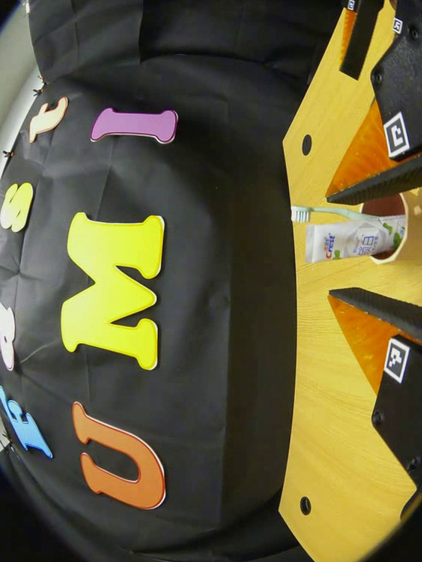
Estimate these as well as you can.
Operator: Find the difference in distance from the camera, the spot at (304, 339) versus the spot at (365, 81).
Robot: around 26.1 cm
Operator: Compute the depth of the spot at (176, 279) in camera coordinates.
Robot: around 50.4 cm
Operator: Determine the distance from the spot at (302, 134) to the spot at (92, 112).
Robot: around 74.2 cm
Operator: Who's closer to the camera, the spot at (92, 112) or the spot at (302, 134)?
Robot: the spot at (302, 134)
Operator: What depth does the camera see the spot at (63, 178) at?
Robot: around 53.8 cm
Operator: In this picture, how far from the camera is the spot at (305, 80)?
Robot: around 55.9 cm
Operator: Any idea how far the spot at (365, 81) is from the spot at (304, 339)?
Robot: around 51.0 cm
